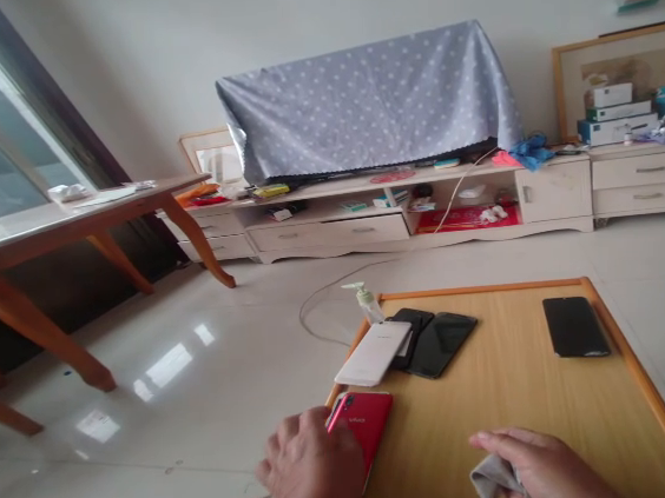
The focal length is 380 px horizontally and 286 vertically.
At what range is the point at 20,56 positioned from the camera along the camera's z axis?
8.088 feet

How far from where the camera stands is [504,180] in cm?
182.1

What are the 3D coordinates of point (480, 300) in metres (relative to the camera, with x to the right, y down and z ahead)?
(0.284, 0.132, 0.690)

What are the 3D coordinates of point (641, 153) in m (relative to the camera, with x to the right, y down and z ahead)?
(1.316, -0.541, 1.322)

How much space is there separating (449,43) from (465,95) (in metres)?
0.281

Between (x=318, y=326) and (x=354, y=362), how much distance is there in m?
1.215

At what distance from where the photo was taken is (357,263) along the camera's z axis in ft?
7.305

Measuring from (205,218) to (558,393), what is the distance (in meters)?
2.313

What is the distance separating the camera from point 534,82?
1.670m

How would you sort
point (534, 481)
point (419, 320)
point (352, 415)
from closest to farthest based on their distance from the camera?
point (534, 481), point (352, 415), point (419, 320)

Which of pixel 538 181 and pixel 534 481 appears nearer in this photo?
pixel 534 481

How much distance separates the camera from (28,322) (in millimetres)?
1732

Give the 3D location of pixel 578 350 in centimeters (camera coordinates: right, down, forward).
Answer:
(34.6, 19.3, 48.4)

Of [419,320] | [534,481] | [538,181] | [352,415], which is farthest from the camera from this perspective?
[538,181]

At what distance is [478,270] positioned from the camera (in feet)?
5.160

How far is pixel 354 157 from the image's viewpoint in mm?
1976

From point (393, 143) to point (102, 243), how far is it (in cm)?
191.7

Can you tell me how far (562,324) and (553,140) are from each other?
1735 mm

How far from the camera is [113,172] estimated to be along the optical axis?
2.850 m

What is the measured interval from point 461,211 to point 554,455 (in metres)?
1.966

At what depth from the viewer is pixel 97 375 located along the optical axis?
69.67 inches

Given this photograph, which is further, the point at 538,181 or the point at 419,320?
the point at 538,181
